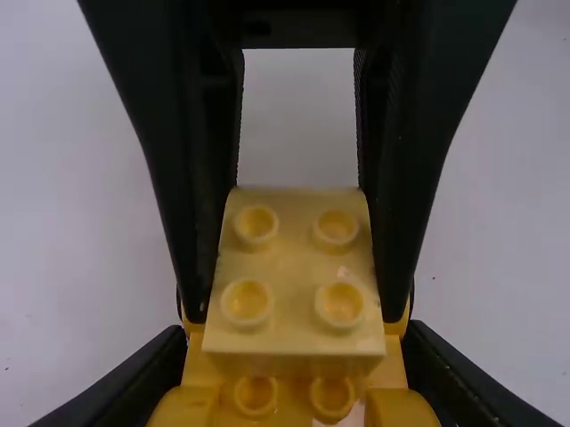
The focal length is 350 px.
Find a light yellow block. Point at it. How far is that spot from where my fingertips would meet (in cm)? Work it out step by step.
Where the fingertips would meet: pixel (294, 342), depth ≈ 9.5 cm
Light yellow block: pixel (281, 325), depth ≈ 6.6 cm
Ahead = object depth - fingertip depth = 6.6 - 9.5 = -2.9 cm
Right of the fingertips ≈ -0.3 cm
Down from the fingertips ≈ -1.4 cm
Distance = √(ahead² + right² + down²) = √((-2.9)² + (-0.3)² + (-1.4)²) = 3.2 cm
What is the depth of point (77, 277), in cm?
11.6
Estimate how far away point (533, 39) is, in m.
0.23
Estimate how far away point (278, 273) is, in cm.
7.2
